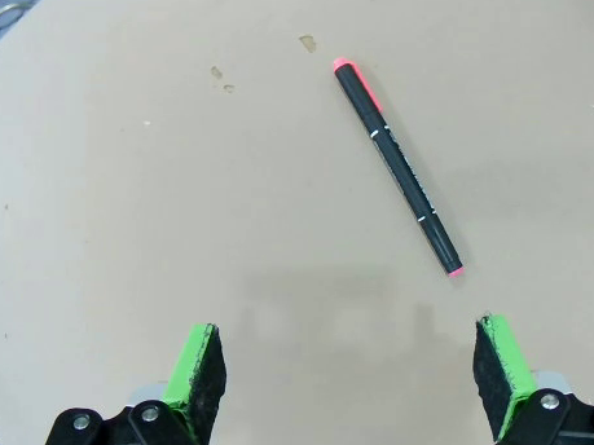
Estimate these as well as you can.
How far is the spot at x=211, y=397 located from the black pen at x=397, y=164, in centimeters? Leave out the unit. 15.9
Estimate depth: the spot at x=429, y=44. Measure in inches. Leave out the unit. 9.7
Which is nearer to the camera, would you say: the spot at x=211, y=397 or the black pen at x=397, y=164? spot at x=211, y=397
